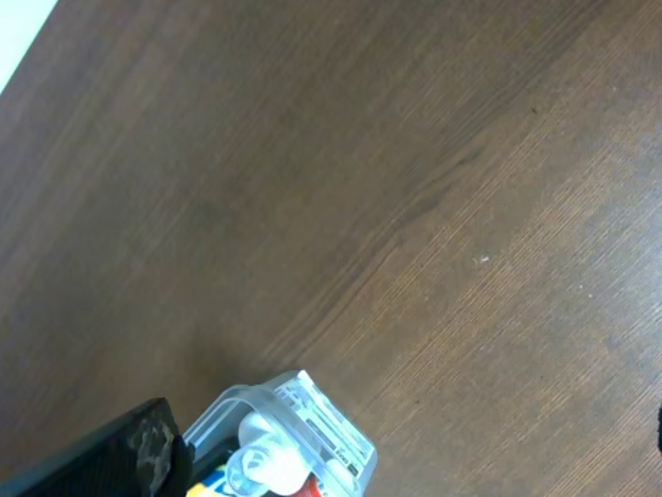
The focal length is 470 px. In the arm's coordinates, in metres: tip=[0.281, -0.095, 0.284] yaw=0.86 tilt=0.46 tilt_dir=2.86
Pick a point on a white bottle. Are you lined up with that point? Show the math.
White bottle: pixel (266, 466)
Going straight down, the gripper lands at: (474, 290)
Error right in the picture ≈ -0.147 m
Error up in the picture ≈ -0.125 m
Picture right, in the arm's axes = (cos(yaw), sin(yaw)) = (cos(0.86), sin(0.86)) = (0.652, 0.758)
Picture up, in the arm's axes = (-sin(yaw), cos(yaw)) = (-0.758, 0.652)
Move = error right × picture right + error up × picture up = -0.147 × (0.652, 0.758) + (-0.125) × (-0.758, 0.652) = (-0.001, -0.193) m
New position = tip + move = (0.281, -0.095) + (-0.001, -0.193) = (0.280, -0.288) m
Length of the move = √((-0.001)² + (-0.193)²) = 0.193 m
Lined up (within 0.02 m)? 0.193 ≥ 0.02, so no
